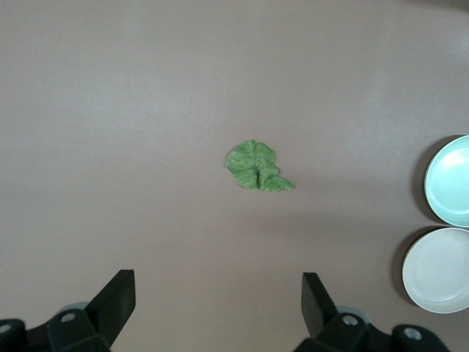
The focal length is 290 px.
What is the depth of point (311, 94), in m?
0.591
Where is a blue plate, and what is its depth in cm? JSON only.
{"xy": [447, 177], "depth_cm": 60.5}
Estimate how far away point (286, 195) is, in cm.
61.6
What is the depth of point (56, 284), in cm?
63.5
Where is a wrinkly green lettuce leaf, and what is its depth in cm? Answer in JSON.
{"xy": [253, 169], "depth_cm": 60.2}
